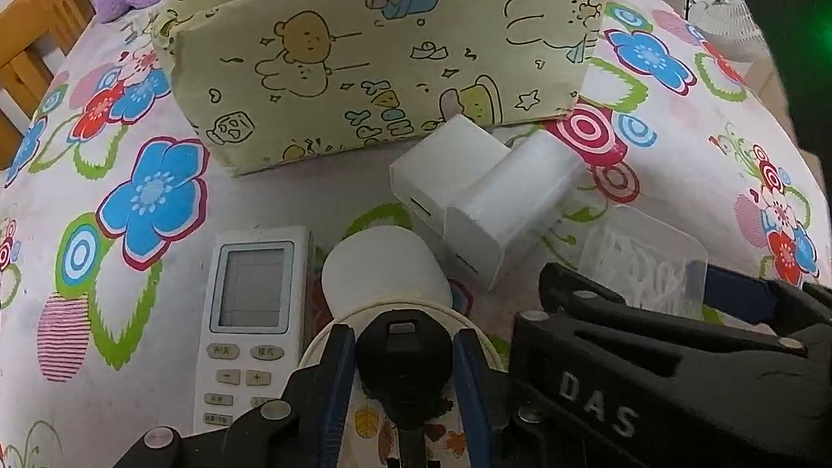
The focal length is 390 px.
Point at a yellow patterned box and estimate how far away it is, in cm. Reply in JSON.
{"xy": [350, 24], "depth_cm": 12.9}
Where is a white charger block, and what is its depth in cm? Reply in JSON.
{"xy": [509, 208], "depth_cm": 13.3}
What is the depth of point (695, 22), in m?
0.49
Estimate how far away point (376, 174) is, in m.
0.20
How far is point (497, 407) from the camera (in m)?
0.08
